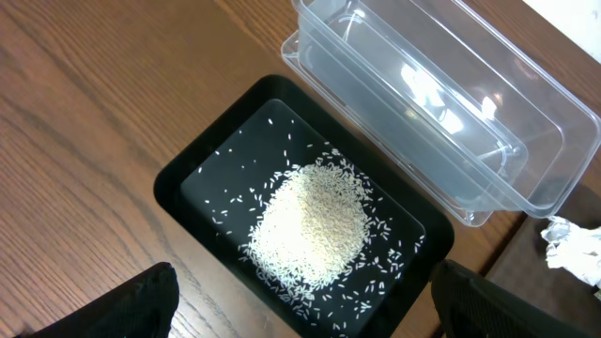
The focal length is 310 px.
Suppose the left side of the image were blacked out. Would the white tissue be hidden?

No

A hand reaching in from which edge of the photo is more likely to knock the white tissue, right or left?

Right

